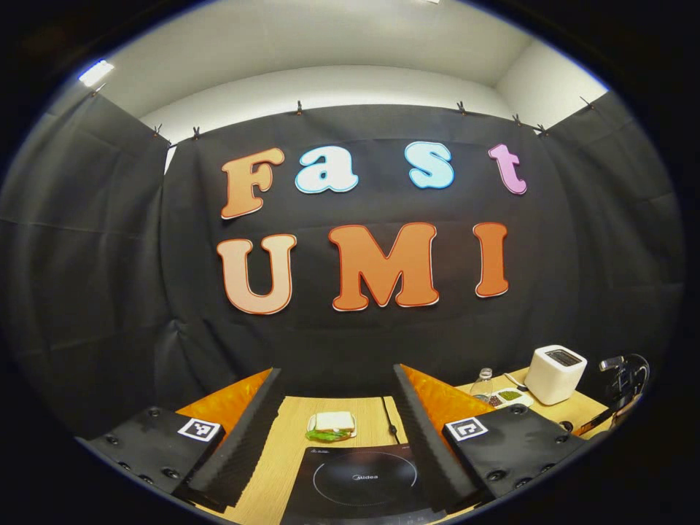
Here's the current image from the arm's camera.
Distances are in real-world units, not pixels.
How much distance lies between the point at (348,232) and the point at (262,192), point to point? 37.7 cm
Estimate, in the real 3D scene, the distance from the point at (390,186) to the point at (332,344). 65.4 cm
How far from the camera would you say the point at (352,142) is? 79.5 cm
What's the z-distance of the point at (348,232) from the camera? 75.8 cm
What's the straight distance from the point at (352,142) over to the point at (446,235)? 53.0 cm
Is the point at (360,191) out past 40 cm from the camera? Yes
Say the depth of the point at (446,235). 73.3 cm
